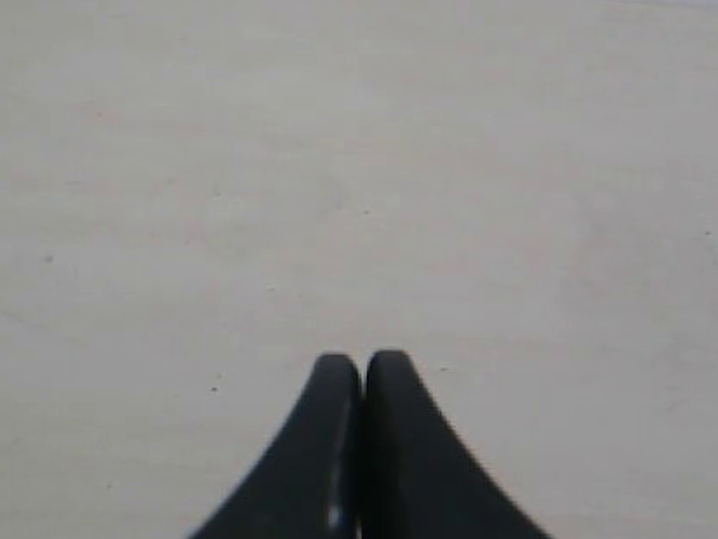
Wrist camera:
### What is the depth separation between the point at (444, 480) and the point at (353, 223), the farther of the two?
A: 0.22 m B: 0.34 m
B: 0.34 m

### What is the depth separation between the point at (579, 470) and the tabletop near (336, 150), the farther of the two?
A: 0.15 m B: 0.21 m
A: 0.15 m

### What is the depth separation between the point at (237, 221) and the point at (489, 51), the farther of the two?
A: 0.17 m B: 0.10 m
A: 0.17 m

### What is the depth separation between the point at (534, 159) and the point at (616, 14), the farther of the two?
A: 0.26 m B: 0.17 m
B: 0.17 m

